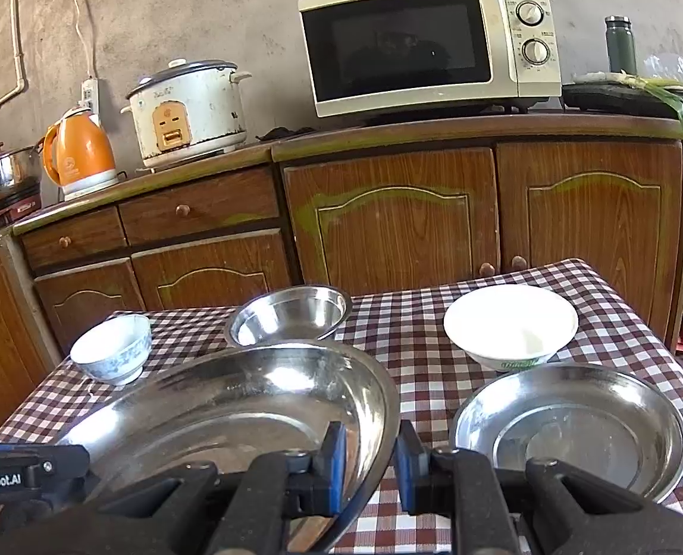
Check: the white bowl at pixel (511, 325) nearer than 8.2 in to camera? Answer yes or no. No.
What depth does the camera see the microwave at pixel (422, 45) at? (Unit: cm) I'd say 71.3 cm.
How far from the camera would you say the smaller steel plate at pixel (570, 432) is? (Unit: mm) Depth: 344 mm.
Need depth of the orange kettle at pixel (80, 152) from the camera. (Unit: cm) Around 97.5 cm.
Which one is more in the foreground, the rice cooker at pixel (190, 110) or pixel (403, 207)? Closer: pixel (403, 207)
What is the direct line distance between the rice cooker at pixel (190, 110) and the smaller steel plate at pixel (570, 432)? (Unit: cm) Around 92.3 cm, point to point.
